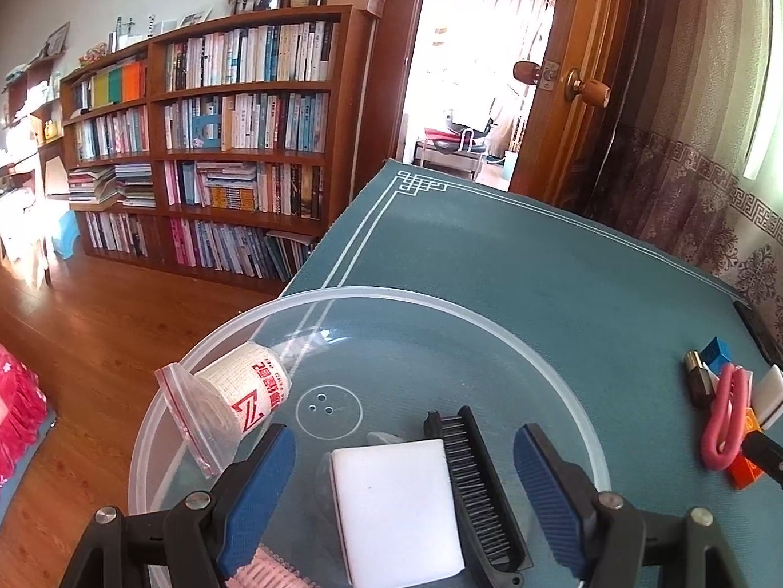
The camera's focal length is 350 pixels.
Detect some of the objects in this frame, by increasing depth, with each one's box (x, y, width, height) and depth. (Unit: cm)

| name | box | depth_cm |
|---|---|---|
| white bandage roll | [195, 342, 95, 95] | 15.1 |
| wooden bookshelf | [60, 6, 315, 290] | 83.6 |

